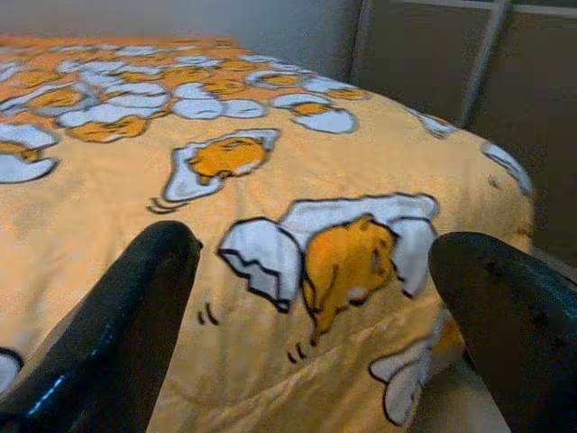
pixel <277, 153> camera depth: 56.7 cm
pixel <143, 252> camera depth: 8.0 cm
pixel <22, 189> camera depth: 41.8 cm
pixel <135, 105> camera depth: 73.3 cm
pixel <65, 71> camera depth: 90.2 cm
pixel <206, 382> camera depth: 36.6 cm
